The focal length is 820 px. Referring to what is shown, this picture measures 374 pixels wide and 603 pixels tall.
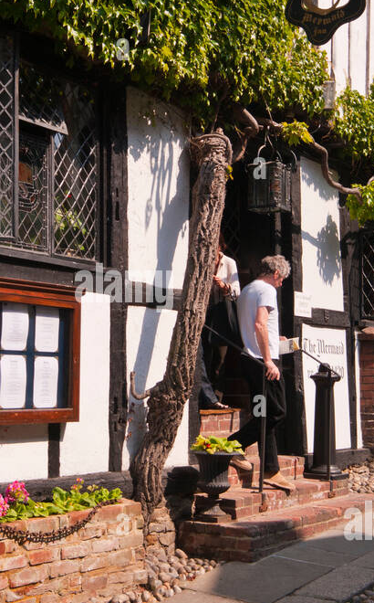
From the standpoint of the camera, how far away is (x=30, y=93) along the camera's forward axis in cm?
556

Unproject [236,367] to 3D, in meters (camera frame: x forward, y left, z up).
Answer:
(8.27, -0.49, -0.67)

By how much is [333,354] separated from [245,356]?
2377 mm

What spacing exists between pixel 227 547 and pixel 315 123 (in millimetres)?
4542

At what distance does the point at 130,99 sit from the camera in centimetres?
633

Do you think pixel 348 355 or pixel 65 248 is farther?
pixel 348 355

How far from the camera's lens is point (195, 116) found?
7.00 metres

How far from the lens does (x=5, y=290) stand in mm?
4954

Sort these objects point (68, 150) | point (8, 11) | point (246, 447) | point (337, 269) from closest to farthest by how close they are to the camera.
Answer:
1. point (8, 11)
2. point (68, 150)
3. point (246, 447)
4. point (337, 269)

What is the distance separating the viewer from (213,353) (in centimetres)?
808

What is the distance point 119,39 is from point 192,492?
3449mm

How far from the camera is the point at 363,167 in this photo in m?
9.62

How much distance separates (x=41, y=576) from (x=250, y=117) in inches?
171

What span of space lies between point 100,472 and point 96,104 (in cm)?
271

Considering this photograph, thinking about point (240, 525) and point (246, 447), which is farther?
point (246, 447)

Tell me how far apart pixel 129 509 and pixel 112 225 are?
6.81 feet

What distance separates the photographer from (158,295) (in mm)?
6507

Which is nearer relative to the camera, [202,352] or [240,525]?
[240,525]

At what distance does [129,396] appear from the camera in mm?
6100

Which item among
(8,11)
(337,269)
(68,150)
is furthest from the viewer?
(337,269)

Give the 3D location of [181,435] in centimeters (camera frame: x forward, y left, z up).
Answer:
(659, 5, -108)

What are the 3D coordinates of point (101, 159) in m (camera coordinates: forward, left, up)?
(6.13, 0.64, 1.06)

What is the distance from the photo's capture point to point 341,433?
9026 mm
